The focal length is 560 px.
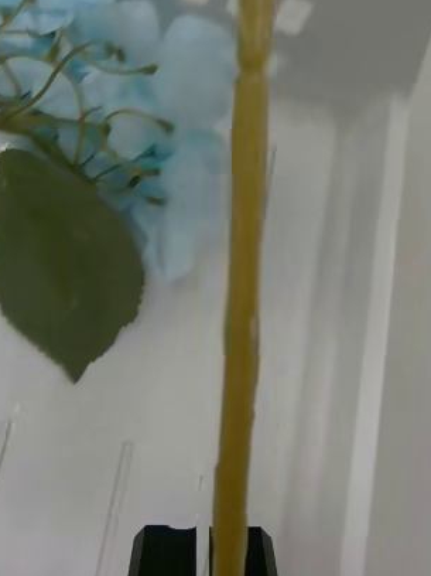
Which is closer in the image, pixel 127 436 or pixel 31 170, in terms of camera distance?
pixel 31 170

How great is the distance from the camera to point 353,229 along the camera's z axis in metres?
0.316

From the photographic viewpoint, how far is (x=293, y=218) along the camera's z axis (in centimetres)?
32.3

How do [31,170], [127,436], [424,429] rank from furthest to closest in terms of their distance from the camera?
[424,429], [127,436], [31,170]

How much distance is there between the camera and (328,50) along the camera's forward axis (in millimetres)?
291

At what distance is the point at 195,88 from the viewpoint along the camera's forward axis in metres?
0.246

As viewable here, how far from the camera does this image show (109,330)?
27.5cm

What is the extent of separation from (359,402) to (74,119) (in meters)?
0.194

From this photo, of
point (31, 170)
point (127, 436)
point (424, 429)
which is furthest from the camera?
point (424, 429)

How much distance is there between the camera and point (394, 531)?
0.311 meters

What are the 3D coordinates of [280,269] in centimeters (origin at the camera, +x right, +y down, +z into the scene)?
(3.7, -1.1, 31.5)

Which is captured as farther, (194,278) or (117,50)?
(194,278)

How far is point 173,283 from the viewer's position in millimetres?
300

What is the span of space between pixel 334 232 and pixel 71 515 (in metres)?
0.205

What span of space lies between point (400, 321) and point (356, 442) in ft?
0.305

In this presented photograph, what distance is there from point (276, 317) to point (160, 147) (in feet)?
0.375

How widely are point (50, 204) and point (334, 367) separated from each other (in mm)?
169

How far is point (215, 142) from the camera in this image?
0.853ft

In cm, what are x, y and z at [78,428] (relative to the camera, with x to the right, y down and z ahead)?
(-6.7, 6.9, 27.4)

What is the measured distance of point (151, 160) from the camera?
10.09 inches

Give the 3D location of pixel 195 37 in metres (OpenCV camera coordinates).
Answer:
(-0.009, -0.111, 0.240)

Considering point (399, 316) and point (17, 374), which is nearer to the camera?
point (17, 374)

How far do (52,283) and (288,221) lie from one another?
0.460 ft
